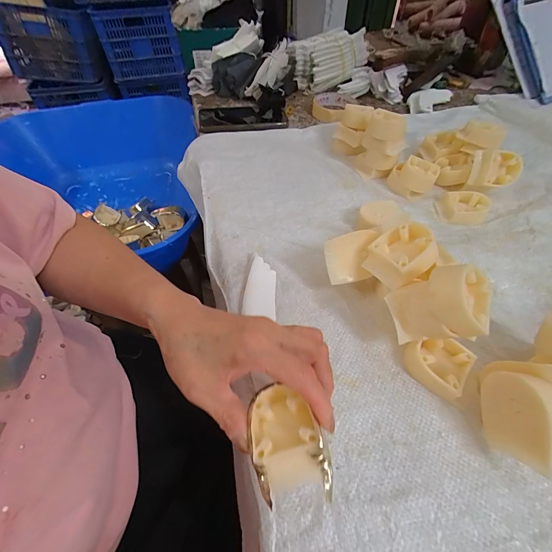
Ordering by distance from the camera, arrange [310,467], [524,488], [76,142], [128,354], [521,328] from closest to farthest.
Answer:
[310,467] < [524,488] < [521,328] < [128,354] < [76,142]

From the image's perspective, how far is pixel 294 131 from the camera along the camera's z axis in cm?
53.5

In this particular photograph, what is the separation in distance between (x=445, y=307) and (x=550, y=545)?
0.17 meters

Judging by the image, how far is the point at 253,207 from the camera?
0.40 metres

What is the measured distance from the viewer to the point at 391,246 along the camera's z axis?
0.29m

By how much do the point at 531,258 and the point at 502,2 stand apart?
721 millimetres

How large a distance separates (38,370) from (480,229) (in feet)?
1.61

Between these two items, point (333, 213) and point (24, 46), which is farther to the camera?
point (24, 46)

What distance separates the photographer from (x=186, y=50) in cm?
62.9

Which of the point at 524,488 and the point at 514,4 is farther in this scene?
the point at 514,4

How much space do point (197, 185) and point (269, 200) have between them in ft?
0.41

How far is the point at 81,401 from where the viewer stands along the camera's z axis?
0.23m

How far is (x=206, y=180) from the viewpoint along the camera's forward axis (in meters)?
0.44

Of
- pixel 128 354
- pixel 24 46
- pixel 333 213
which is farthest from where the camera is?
pixel 24 46

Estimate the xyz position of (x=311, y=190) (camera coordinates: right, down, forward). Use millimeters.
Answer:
(51, -125, 429)

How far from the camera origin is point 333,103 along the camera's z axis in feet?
2.00

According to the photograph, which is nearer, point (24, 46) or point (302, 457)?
point (302, 457)

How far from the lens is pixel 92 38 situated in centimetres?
148.3

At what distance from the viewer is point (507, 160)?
405mm

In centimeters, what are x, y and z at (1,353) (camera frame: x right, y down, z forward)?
(-16.2, 4.6, 17.3)

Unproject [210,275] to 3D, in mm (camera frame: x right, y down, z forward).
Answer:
(-79, -1, 356)

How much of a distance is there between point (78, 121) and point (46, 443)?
90.6cm

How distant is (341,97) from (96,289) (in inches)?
23.27
